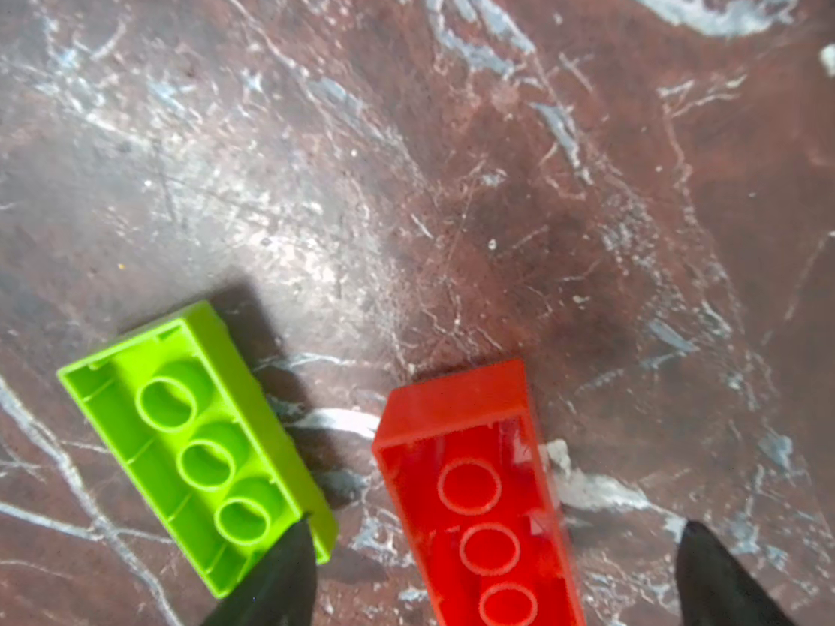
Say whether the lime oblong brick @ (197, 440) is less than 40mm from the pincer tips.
nope
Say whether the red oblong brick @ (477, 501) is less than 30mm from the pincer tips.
yep
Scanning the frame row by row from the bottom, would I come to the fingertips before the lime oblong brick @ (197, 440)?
yep
